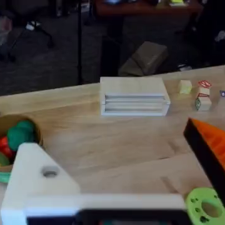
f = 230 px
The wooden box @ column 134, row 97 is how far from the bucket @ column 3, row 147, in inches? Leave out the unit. 14.6
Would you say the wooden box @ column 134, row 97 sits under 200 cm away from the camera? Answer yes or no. yes
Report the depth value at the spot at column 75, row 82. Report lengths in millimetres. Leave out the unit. 2142
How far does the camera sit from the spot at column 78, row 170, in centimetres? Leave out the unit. 51.8
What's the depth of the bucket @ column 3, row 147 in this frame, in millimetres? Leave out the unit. 467
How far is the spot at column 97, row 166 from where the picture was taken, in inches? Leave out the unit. 20.9
